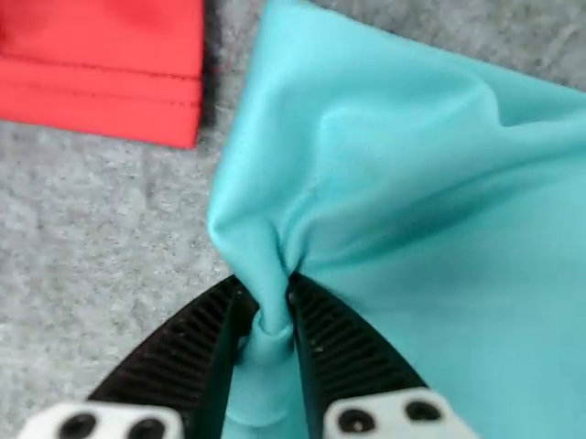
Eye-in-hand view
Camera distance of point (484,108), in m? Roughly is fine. Approximately 0.10 m.
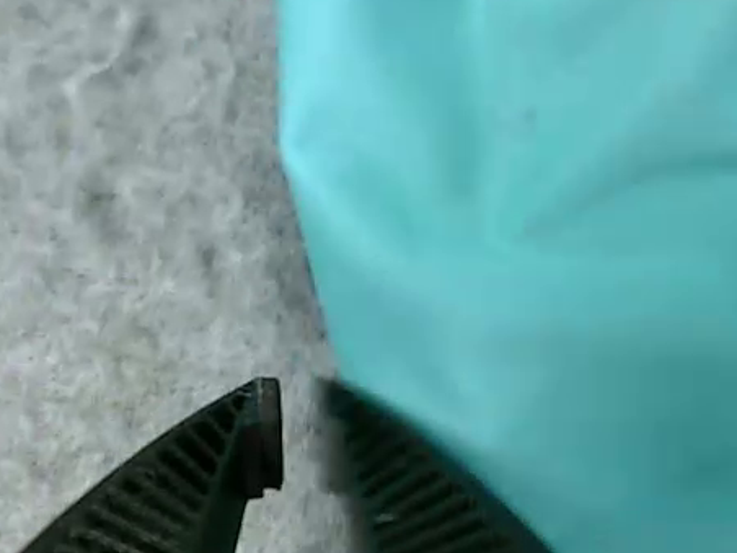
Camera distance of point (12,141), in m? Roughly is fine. Approximately 0.13 m.
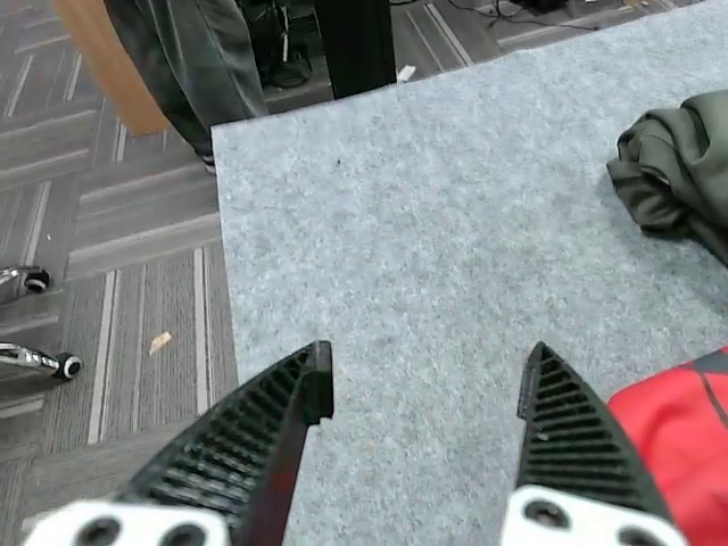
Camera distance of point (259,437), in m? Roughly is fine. Approximately 0.10 m.
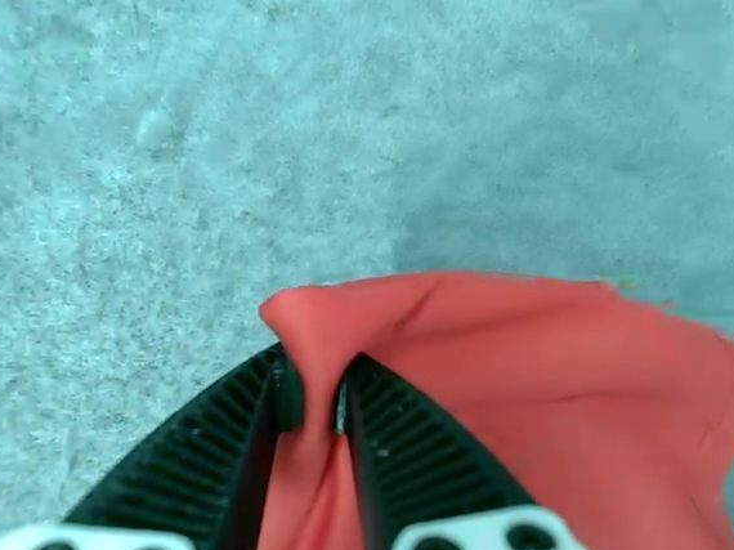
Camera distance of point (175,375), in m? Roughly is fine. Approximately 0.18 m.
